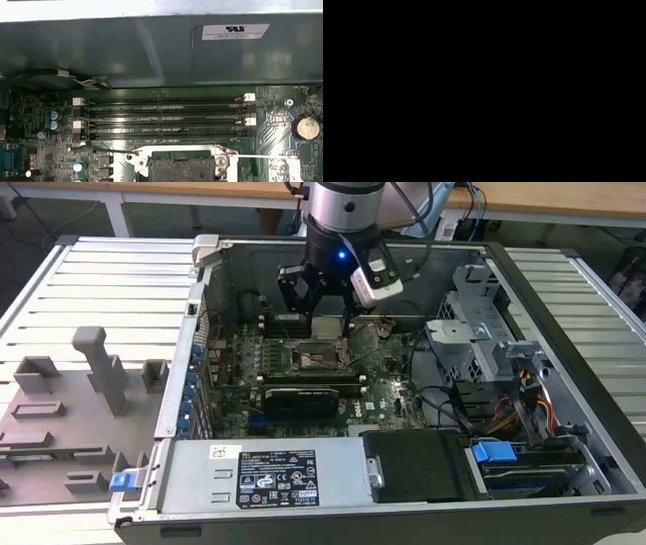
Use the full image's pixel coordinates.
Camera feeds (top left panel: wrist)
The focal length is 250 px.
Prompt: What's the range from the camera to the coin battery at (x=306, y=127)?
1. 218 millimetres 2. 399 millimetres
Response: 1

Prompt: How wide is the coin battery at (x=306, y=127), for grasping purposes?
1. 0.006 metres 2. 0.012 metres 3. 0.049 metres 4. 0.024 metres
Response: 4

